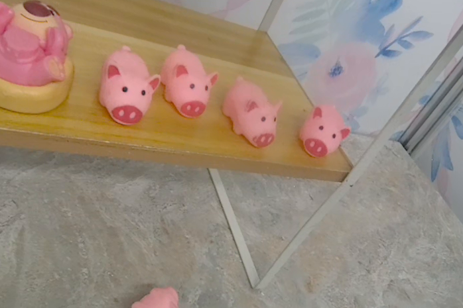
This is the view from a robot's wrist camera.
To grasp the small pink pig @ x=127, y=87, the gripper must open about 33 mm.
